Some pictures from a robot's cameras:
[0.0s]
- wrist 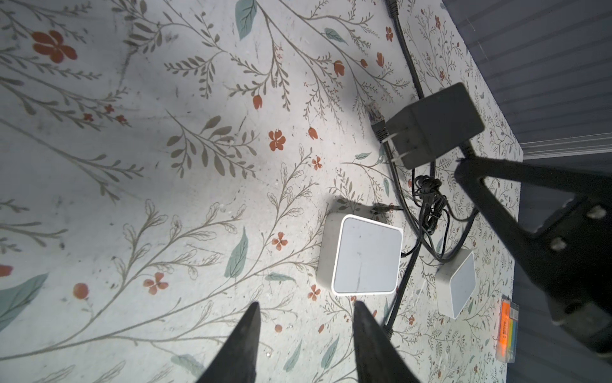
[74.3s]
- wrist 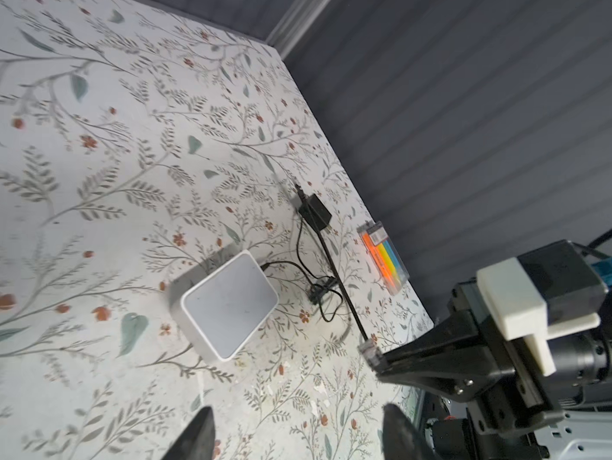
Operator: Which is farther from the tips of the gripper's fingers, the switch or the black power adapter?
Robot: black power adapter
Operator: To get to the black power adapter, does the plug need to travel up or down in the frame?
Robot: up
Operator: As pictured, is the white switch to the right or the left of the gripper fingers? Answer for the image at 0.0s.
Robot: right
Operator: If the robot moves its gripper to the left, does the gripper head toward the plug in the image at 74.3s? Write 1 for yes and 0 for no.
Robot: 0
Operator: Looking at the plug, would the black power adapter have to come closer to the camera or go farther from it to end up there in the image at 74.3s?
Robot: closer
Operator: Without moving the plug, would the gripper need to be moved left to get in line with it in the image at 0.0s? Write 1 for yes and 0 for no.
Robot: 0
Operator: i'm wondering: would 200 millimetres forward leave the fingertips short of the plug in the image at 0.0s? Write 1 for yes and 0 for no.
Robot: 0
